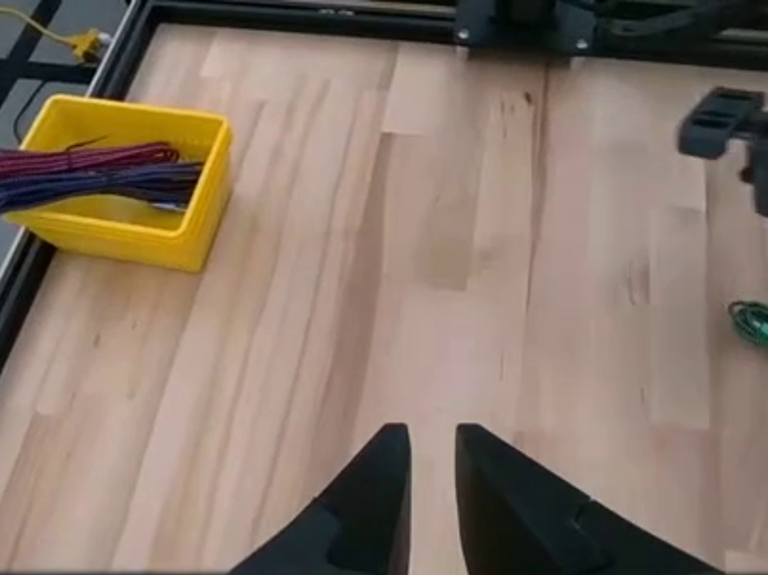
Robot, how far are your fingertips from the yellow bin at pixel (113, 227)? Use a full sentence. Measured from the fingertips, the yellow bin at pixel (113, 227) is 39.8 cm away.
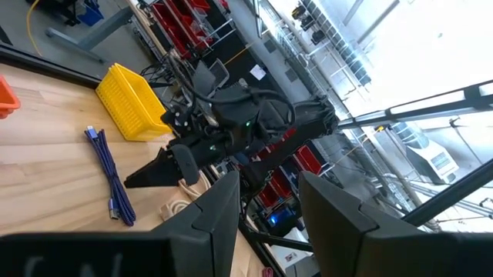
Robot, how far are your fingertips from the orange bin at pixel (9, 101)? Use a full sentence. Measured from the fingertips, the orange bin at pixel (9, 101) is 24.7 cm away.
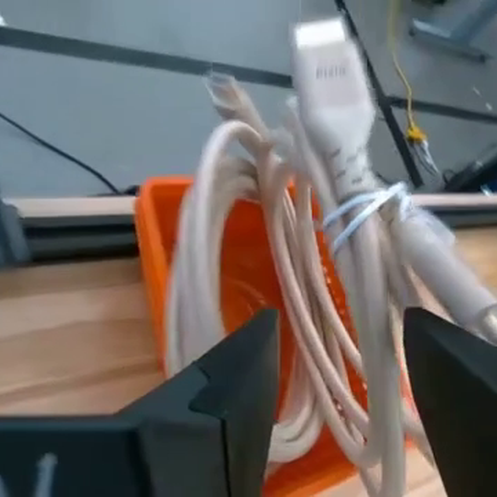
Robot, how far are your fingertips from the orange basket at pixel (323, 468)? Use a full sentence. Measured from the fingertips, the orange basket at pixel (323, 468) is 12.2 cm away.
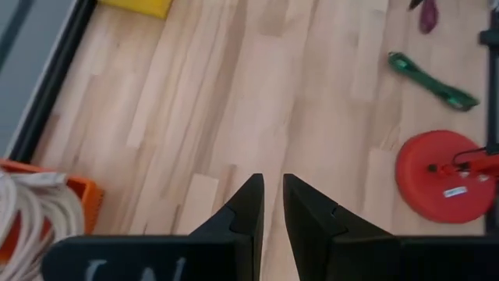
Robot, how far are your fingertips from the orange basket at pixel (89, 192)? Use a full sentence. Measured from the fingertips, the orange basket at pixel (89, 192) is 30.3 cm away.
